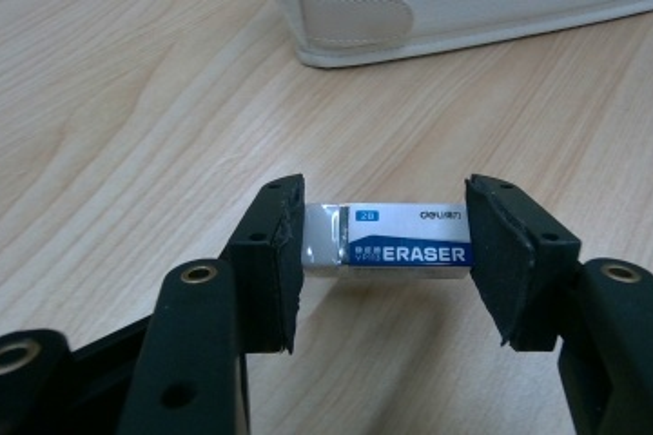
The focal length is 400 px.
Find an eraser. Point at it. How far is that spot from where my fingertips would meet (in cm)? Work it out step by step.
Where the fingertips would meet: at (396, 224), depth ≈ 11.2 cm
Eraser: at (390, 240), depth ≈ 9.0 cm
Forward = object depth - fingertip depth = 9.0 - 11.2 = -2.2 cm
Right of the fingertips ≈ -0.3 cm
Down from the fingertips ≈ 0.3 cm
Distance = √(forward² + right² + down²) = √((-2.2)² + (-0.3)² + 0.3²) = 2.2 cm
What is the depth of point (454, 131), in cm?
15.2
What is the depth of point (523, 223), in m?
0.08
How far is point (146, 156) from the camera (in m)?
0.15
